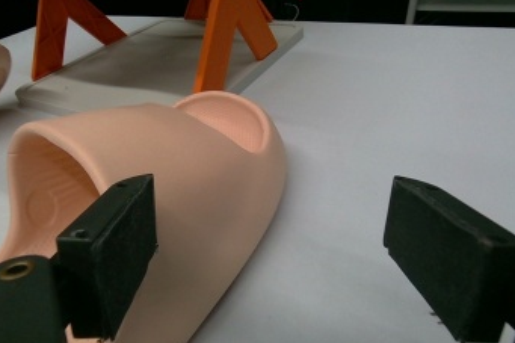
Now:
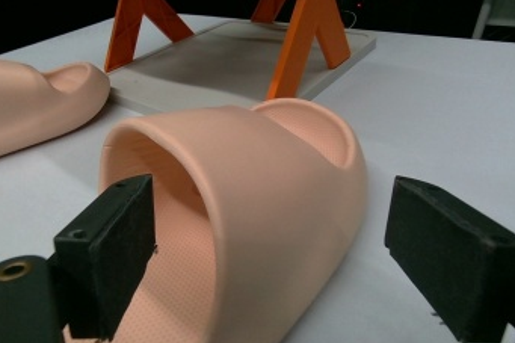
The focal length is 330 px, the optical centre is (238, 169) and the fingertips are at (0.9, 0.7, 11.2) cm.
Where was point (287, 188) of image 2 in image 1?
[194, 176]
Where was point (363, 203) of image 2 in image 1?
[280, 184]
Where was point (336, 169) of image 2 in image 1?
[249, 155]
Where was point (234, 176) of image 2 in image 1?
[136, 170]
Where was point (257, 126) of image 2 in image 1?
[167, 120]
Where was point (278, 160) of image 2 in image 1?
[185, 151]
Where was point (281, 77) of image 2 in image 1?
[205, 72]
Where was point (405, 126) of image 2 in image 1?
[328, 108]
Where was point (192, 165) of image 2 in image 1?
[89, 163]
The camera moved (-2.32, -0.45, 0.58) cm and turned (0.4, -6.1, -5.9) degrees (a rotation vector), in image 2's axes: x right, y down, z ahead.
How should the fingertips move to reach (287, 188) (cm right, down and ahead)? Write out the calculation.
In image 1: (194, 176)
Lens distortion: small
Without the rotation = (194, 176) rotated by (-0.4, 6.1, 5.9) degrees = (229, 176)
Shift in x = 229 - 287 = -58 px
Pixels from centre = 229 - 238 = -9 px
Depth = (focal length × move right - pixels from centre × move ahead) / shift = (330 × (-2.32) - (-9) × 0.58) / (-58) = (-765.6 - (-5.22)) / (-58) = -760.38 / (-58) = 13.1 cm
Right of the camera = (x - centre x) × depth / focal length = (287 - 238) × 13.1 / 330 = 1.9 cm
Down from the camera = (y - centre y) × depth / focal length = (188 - 169) × 13.1 / 330 = 0.8 cm
From the fingertips = (right, down, depth) - fingertips = (1.9, 0.8, 13.1) - (0.9, 0.7, 11.2) = (1.0, 0.1, 1.9) cm
Between the fingers? no
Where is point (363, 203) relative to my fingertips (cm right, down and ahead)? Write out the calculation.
In image 1: (280, 184)
Lens distortion: small
Without the rotation = (280, 184) rotated by (-0.4, 6.1, 5.9) degrees = (314, 193)
Shift in x = 314 - 363 = -49 px
Pixels from centre = 314 - 238 = 76 px
Depth = (focal length × move right - pixels from centre × move ahead) / shift = (330 × (-2.32) - 76 × 0.58) / (-49) = (-765.6 - 44.08) / (-49) = -809.68 / (-49) = 16.5 cm
Right of the camera = (x - centre x) × depth / focal length = (363 - 238) × 16.5 / 330 = 6.2 cm
Down from the camera = (y - centre y) × depth / focal length = (203 - 169) × 16.5 / 330 = 1.7 cm
From the fingertips = (right, down, depth) - fingertips = (6.2, 1.7, 16.5) - (0.9, 0.7, 11.2) = (5.3, 1.0, 5.3) cm
Between the fingers? no
